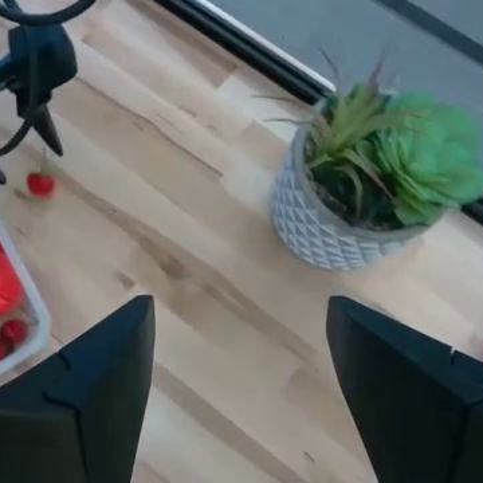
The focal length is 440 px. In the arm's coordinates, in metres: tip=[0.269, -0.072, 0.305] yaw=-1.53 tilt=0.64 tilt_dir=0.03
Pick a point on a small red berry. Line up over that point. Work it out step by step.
Small red berry: pixel (42, 181)
Where the gripper would land: (220, 352)
Error right in the picture ≈ -0.177 m
Error up in the picture ≈ 0.163 m
Picture right, in the arm's axes = (cos(yaw), sin(yaw)) = (cos(-1.53), sin(-1.53)) = (0.041, -0.999)
Picture up, in the arm's axes = (-sin(yaw), cos(yaw)) = (0.999, 0.041)
Move = error right × picture right + error up × picture up = -0.177 × (0.041, -0.999) + 0.163 × (0.999, 0.041) = (0.156, 0.184) m
Target = tip + move = (0.269, -0.072) + (0.156, 0.184) = (0.425, 0.112) m
Length of the move = √(0.156² + 0.184²) = 0.241 m
Lined up to begin with (within 0.02 m)? 0.241 ≥ 0.02, so no
